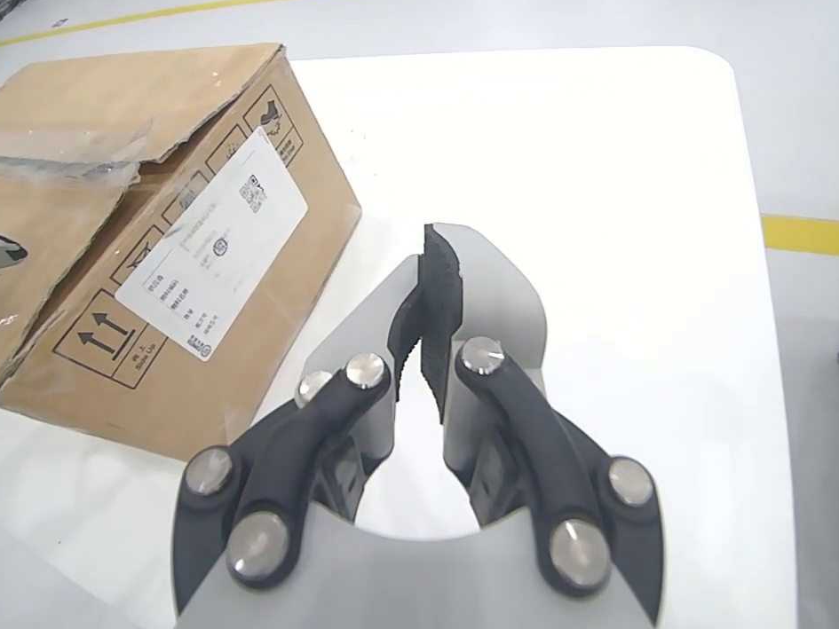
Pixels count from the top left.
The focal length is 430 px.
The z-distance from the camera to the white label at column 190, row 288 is 24 cm.
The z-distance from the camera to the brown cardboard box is 24 cm.
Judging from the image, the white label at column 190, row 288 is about 13 cm long.
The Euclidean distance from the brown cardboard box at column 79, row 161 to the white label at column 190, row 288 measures 10 cm.
